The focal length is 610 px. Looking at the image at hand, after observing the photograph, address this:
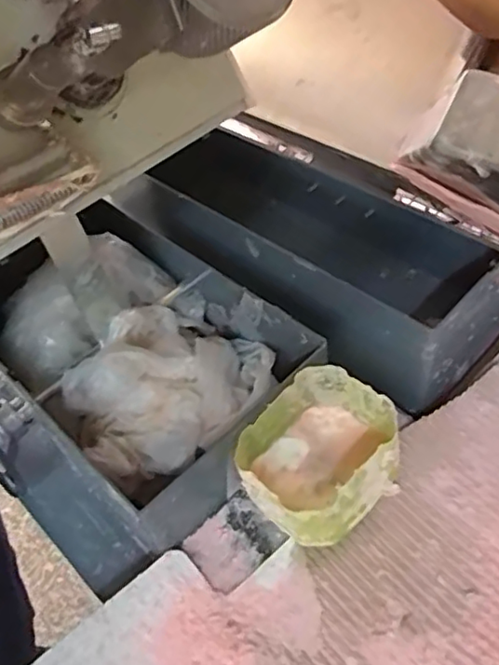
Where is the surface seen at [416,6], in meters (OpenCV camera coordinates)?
(0.103, -0.200, 0.369)

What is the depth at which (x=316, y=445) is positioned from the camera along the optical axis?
41.2cm

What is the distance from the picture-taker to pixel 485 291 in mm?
430

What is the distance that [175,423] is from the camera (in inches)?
17.16

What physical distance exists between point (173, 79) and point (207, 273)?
0.228 m

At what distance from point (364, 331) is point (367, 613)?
0.186 metres

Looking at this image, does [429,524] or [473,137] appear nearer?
[473,137]

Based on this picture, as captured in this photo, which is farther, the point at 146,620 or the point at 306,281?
the point at 306,281

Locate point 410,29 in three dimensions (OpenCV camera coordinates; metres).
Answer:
(0.101, -0.191, 0.379)

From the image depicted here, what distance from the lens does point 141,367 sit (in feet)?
1.453

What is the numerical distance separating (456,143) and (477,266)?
12.94 inches

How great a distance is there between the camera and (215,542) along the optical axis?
1.300ft

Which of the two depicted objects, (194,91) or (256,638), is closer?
(194,91)

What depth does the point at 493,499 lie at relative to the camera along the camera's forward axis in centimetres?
38.9

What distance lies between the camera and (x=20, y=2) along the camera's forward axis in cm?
25.7

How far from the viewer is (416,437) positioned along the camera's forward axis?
0.422 metres

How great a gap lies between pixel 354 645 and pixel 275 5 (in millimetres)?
326

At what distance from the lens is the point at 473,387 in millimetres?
442

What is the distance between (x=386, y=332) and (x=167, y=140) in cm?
20.7

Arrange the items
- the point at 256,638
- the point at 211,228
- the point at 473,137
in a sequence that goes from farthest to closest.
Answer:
1. the point at 211,228
2. the point at 256,638
3. the point at 473,137

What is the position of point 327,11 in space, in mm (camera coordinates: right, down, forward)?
(52, -216, 405)

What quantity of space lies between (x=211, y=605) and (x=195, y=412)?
0.129 metres

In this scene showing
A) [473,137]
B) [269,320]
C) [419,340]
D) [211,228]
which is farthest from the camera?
[211,228]
